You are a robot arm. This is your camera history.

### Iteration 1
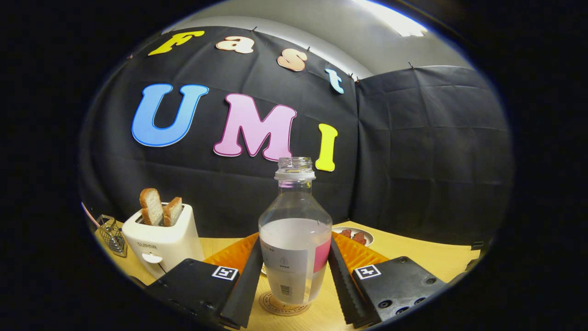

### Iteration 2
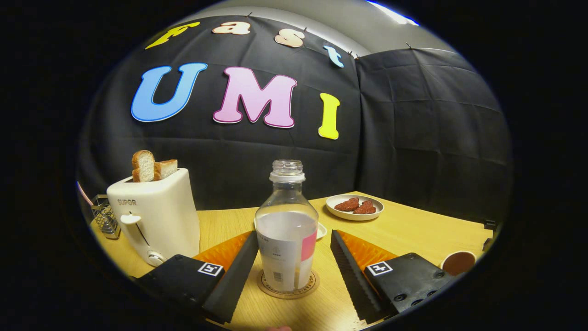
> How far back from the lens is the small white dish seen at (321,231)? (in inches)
13 inches.
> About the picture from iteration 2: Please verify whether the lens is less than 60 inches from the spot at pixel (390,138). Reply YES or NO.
YES.
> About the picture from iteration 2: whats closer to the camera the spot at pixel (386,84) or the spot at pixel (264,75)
The spot at pixel (264,75).
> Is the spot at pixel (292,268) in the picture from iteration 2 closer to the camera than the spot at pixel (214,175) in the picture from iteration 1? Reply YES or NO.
YES.
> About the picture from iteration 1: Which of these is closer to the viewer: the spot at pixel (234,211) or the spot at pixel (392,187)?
The spot at pixel (234,211).
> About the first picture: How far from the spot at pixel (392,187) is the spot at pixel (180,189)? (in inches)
47 inches.
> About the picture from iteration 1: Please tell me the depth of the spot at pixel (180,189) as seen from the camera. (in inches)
15 inches.
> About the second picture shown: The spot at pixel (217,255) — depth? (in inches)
3 inches.
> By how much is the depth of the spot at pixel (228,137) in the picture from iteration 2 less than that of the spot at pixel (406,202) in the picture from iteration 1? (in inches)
14 inches.
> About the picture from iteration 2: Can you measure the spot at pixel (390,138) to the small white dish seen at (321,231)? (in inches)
38 inches.
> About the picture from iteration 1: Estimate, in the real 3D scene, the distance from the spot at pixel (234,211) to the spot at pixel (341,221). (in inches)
31 inches.
